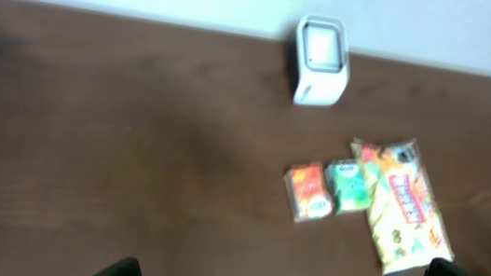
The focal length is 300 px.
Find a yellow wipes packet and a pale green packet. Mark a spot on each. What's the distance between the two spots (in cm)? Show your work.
Yellow wipes packet: pixel (410, 238), depth ~ 44.4 cm
Pale green packet: pixel (346, 183), depth ~ 46.1 cm
Difference across the image ~ 12.2 cm
Depth difference = 46.1 - 44.4 = 1.7 cm
Distance = sqrt(difference across the image**2 + depth difference**2) = sqrt(12.2**2 + 1.7**2) = 12.3 cm
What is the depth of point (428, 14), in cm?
57.4
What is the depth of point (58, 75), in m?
0.421
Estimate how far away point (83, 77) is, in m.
0.430
